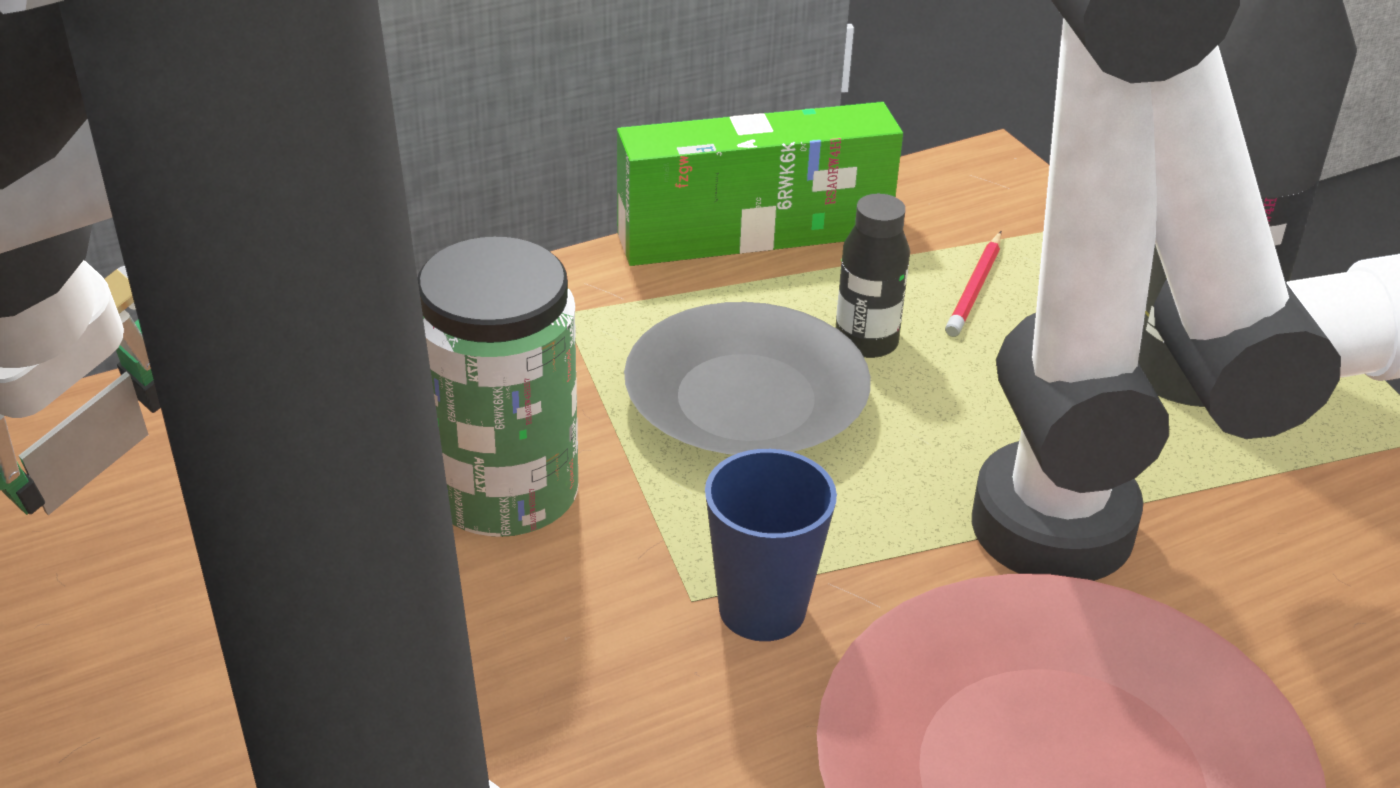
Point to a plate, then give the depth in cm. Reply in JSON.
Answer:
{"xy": [747, 378], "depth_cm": 109.1}

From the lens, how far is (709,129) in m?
1.169

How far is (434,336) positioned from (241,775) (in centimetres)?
23.8

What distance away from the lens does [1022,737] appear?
87.4 centimetres

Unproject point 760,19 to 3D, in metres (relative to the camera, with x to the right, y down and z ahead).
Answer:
(0.052, -0.320, 1.485)

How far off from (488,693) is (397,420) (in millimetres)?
451

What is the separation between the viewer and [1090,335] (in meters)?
0.874

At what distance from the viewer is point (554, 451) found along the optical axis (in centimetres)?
95.3

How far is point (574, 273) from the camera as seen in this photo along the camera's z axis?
3.880 ft

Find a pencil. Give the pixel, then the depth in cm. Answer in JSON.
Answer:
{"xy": [973, 287], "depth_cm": 116.5}

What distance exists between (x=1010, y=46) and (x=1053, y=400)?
2237mm

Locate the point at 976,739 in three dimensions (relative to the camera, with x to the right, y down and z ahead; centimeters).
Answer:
(13.9, 17.3, 87.3)

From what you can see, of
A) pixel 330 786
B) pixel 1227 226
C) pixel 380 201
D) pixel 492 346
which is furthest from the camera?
pixel 492 346

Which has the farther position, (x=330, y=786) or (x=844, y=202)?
(x=844, y=202)

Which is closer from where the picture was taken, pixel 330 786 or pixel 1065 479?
pixel 330 786

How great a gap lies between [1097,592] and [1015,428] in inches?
6.36

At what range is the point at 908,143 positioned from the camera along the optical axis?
2.758 metres

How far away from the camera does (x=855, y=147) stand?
1.172m

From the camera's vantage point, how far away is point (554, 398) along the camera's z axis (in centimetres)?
93.0
